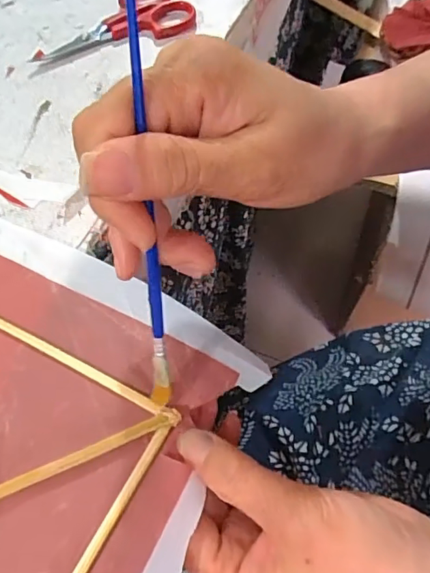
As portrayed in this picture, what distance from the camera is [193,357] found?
9.76 inches

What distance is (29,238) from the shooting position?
10.96 inches

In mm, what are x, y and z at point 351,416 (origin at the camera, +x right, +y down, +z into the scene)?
(114, 110, 440)

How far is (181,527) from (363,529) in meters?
0.072

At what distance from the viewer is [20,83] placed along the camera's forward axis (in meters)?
0.344

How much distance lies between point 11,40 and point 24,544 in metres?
0.329

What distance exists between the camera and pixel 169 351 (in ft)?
0.811

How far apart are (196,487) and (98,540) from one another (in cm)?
4.4

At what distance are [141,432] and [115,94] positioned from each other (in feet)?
0.460

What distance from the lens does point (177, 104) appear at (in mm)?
160

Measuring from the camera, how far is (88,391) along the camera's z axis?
0.236m

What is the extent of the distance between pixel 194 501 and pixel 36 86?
283 millimetres

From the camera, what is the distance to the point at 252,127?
169 mm

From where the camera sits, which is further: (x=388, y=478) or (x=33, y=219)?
(x=388, y=478)

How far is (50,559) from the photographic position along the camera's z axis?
201 mm

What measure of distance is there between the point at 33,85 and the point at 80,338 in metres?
0.195

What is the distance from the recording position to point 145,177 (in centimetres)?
15.5

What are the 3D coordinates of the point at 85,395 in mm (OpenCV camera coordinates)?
(-60, 50, 235)

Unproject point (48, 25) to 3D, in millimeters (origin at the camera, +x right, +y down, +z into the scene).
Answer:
(-126, -196, 377)
